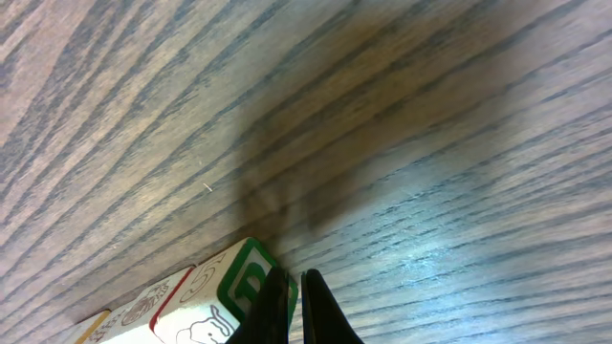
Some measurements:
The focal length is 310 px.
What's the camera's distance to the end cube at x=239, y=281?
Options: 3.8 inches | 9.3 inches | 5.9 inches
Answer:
3.8 inches
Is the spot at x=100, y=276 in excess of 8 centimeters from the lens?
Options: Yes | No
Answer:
Yes
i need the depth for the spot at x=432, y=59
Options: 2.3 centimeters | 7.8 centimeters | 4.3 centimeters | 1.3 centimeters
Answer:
7.8 centimeters
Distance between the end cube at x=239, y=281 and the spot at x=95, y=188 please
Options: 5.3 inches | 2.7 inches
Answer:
2.7 inches
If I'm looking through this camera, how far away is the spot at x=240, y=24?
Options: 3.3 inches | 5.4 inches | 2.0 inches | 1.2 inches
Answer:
3.3 inches
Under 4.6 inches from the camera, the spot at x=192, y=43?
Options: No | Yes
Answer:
Yes
